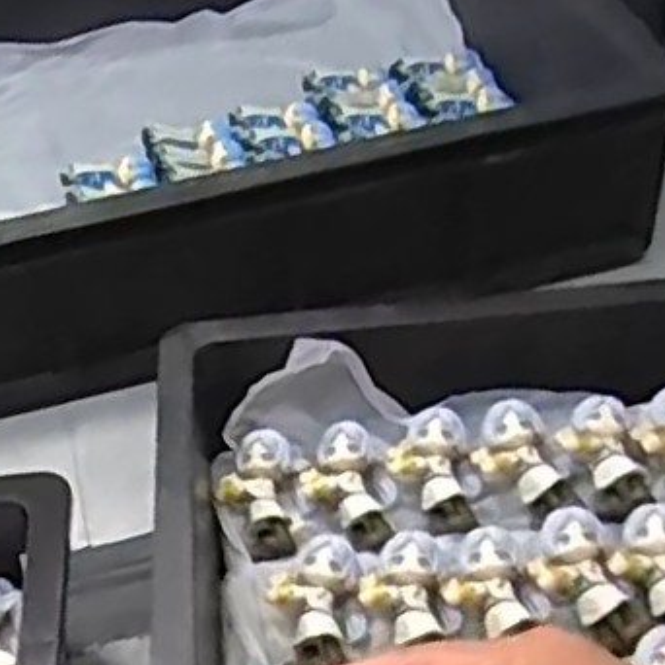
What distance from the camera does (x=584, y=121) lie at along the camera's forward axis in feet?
2.199

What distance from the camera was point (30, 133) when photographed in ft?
2.735

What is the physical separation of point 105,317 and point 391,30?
37.4cm

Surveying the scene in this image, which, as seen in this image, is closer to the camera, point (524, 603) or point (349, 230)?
point (524, 603)

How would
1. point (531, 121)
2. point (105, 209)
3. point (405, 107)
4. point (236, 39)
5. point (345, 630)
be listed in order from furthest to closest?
point (236, 39), point (405, 107), point (531, 121), point (105, 209), point (345, 630)

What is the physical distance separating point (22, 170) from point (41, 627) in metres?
0.444

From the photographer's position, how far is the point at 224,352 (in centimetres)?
54.7

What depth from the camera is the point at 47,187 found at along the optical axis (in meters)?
0.764

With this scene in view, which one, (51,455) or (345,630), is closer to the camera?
(345,630)

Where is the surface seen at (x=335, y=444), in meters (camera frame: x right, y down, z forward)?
(0.001, 0.053, 0.548)

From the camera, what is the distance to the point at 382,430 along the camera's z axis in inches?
22.27

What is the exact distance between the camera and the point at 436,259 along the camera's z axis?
0.713 m

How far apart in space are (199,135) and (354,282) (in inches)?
6.83

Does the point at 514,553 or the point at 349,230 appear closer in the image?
the point at 514,553

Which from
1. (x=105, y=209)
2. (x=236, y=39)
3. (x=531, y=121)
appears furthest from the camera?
(x=236, y=39)

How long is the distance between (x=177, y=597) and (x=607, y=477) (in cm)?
20.9

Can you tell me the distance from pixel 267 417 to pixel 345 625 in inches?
4.60

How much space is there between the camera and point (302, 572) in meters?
0.491

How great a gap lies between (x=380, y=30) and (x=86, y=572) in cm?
51.6

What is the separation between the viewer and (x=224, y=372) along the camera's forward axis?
0.546m

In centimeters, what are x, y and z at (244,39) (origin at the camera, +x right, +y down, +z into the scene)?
(-7.0, -22.7, 90.7)

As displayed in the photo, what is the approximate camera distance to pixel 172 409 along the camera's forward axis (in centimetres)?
50.9

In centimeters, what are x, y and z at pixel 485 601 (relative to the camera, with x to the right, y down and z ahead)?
(6.3, 11.2, 48.7)
